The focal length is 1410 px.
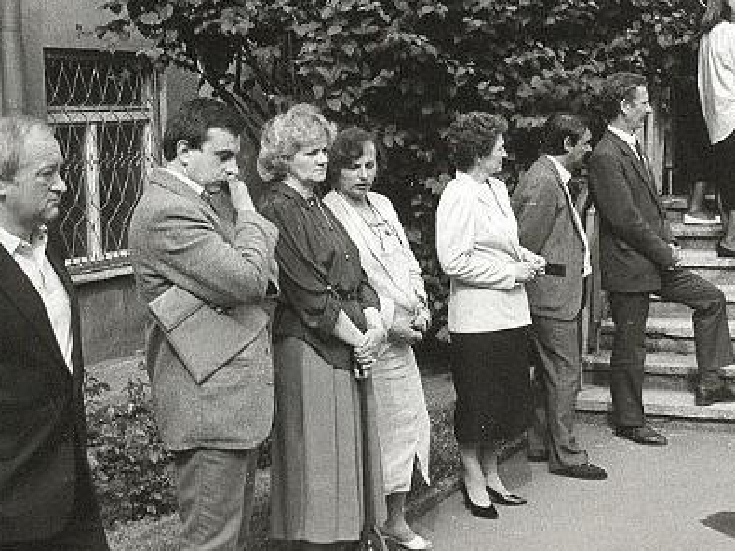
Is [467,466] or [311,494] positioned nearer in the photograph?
[311,494]

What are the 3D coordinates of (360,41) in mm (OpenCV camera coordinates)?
(-49, -1541, 9275)

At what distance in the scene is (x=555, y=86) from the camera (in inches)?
372

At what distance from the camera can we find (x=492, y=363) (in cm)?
692

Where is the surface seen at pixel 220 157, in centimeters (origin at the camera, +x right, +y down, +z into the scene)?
(-47, -38, 453)

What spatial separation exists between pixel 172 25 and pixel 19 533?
6.84 metres

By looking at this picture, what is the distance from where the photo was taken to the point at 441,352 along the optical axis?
1122cm

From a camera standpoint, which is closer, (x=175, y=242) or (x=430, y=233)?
(x=175, y=242)

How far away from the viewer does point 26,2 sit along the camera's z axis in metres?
10.1

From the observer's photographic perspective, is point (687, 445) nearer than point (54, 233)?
No

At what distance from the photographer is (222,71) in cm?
1040

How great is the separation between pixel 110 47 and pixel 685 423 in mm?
4897

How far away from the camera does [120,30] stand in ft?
32.8

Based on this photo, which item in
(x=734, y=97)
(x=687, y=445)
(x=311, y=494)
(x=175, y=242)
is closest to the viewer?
(x=175, y=242)

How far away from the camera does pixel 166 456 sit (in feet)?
22.4

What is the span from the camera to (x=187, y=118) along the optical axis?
4540 millimetres

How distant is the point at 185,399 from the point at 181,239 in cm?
52

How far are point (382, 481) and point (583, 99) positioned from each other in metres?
4.59

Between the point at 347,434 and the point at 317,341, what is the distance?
373 millimetres

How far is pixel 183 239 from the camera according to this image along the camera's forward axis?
4.45 meters

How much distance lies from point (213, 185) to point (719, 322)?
4.82 m

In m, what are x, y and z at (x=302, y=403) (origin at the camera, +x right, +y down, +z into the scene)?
(-0.25, 0.48, 5.32)

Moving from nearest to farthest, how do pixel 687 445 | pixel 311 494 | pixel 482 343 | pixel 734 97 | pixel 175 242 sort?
pixel 175 242, pixel 311 494, pixel 482 343, pixel 687 445, pixel 734 97
